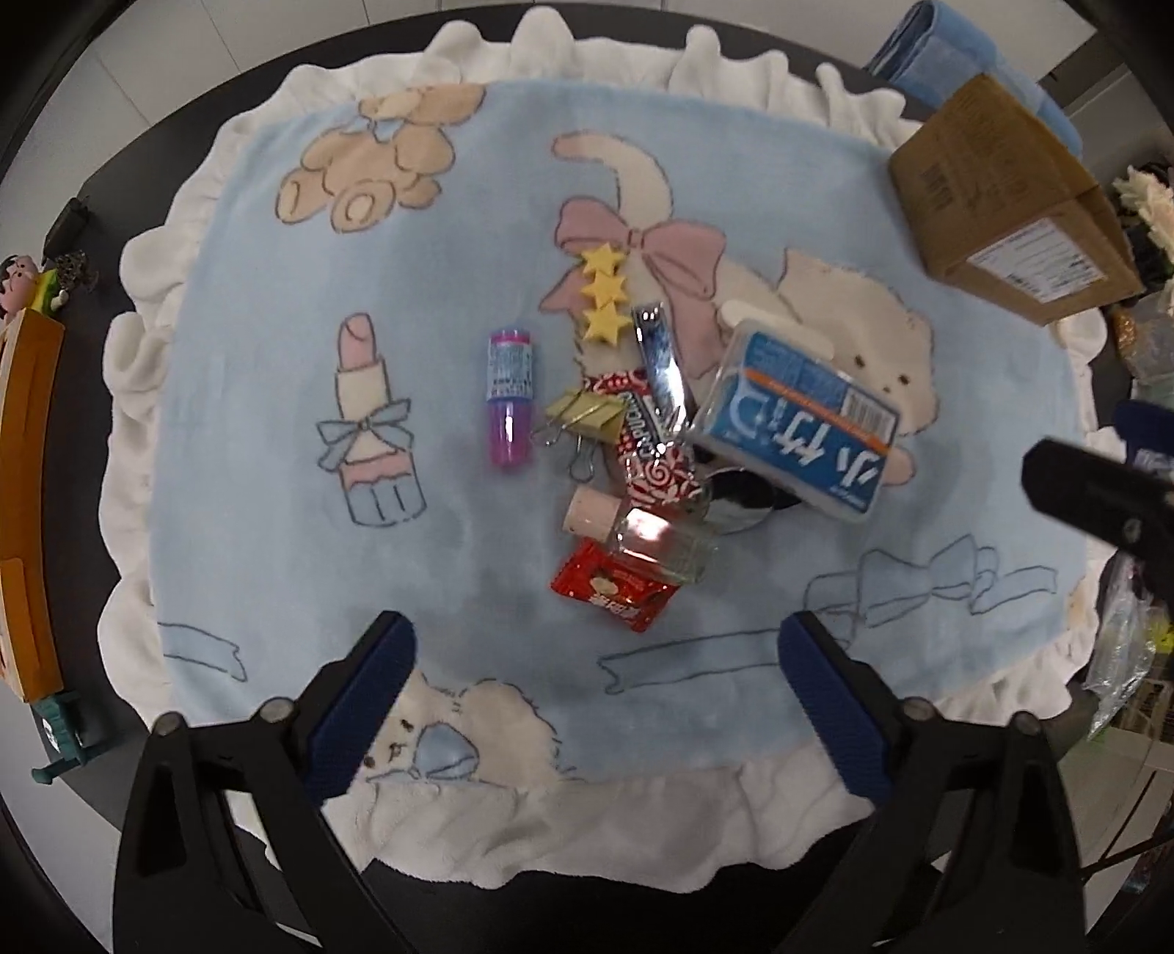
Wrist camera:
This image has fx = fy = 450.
- If the items were numbered upward starting from the bottom of the picture, which of the nail clipper or the red candy wrapper gets the smaller number?
- the red candy wrapper
- Turn the image a quarter turn anticlockwise: which of the nail clipper or the red candy wrapper is then nearer the right-hand edge?
- the red candy wrapper
